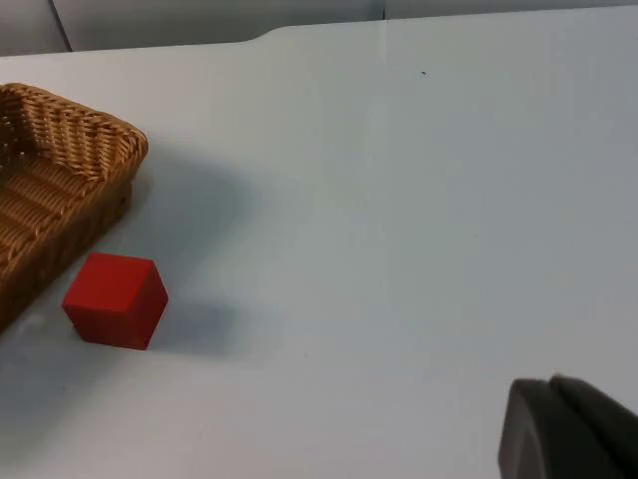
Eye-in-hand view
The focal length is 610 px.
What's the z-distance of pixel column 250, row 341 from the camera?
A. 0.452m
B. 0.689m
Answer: A
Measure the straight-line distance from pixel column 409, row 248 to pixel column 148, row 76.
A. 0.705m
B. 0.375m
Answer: B
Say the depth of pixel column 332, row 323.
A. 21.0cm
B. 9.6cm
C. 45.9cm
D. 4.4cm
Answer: C
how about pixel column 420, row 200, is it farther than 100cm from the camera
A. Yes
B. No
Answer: B
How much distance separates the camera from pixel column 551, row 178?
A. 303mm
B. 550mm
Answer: B
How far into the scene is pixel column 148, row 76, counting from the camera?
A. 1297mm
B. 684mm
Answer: B
